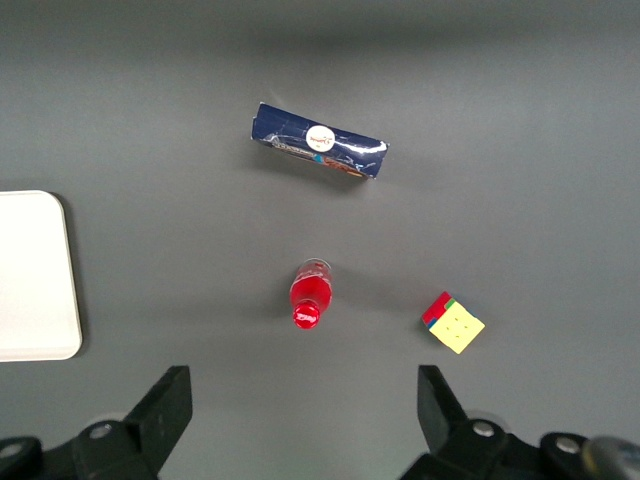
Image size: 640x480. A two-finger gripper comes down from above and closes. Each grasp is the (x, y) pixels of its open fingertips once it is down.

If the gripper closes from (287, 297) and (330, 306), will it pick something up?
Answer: Yes

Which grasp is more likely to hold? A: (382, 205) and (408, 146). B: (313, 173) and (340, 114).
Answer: B

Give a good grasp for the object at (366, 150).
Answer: [[313, 164], [327, 118]]

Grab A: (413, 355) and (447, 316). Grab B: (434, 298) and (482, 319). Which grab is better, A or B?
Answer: B

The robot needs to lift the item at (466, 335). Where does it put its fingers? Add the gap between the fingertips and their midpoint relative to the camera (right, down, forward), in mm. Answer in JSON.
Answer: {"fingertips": [[441, 347], [460, 291]], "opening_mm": 90, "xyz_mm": [185, 117, 564]}

